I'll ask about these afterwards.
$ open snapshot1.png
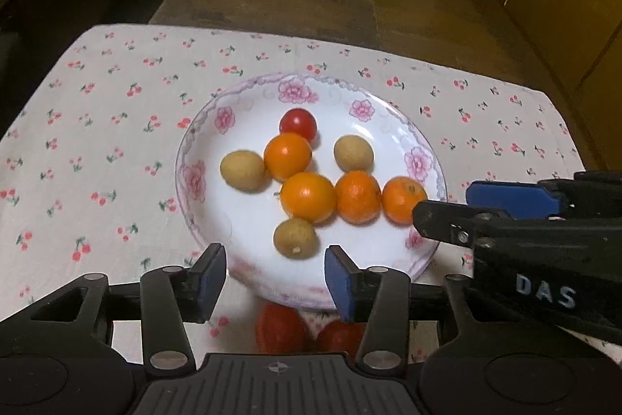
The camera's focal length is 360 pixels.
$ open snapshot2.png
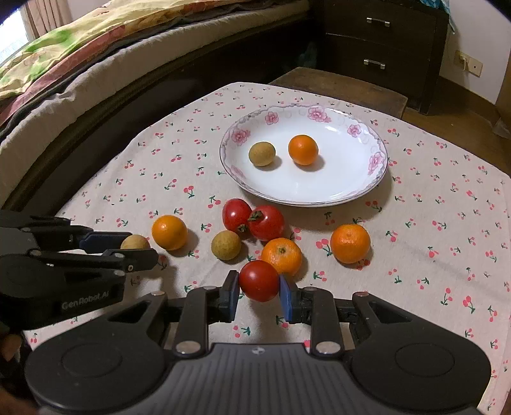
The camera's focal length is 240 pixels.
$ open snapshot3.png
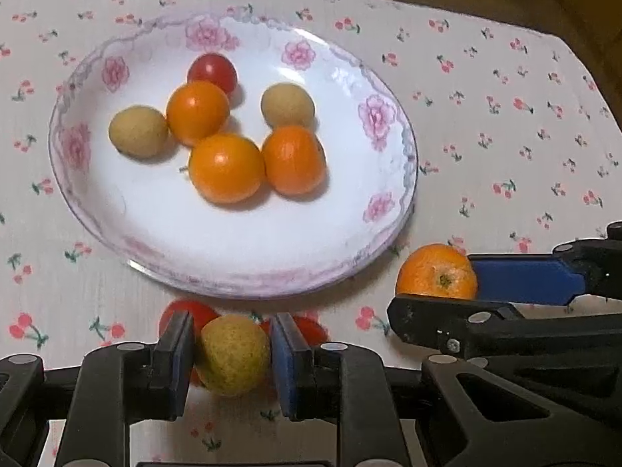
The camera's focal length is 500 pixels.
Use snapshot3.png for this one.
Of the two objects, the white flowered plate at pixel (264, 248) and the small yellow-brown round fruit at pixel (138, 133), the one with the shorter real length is the small yellow-brown round fruit.
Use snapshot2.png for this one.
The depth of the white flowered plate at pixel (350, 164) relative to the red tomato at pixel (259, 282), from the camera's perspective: farther.
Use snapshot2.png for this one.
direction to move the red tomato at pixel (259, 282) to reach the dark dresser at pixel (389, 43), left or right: right
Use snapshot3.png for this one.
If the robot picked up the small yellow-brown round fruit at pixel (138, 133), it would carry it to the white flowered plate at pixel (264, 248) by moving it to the right in the frame.
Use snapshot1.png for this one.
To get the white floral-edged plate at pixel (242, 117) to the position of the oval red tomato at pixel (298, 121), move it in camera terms 4.2 centimeters to the right, 0.5 centimeters down and 1.2 centimeters back.
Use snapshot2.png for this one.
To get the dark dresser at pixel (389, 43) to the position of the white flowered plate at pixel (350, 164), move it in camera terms 40.8 centimeters to the left, 63.1 centimeters down and 37.3 centimeters back.
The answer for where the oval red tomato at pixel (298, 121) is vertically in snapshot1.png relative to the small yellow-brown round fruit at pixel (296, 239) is up.
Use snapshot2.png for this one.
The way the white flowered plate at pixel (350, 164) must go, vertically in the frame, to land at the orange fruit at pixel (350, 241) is down.
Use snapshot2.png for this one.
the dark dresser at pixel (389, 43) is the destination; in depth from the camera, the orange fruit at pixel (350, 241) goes farther
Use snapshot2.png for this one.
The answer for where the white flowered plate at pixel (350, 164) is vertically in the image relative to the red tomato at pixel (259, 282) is up.
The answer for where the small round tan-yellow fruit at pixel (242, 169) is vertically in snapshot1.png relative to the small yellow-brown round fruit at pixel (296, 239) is up.
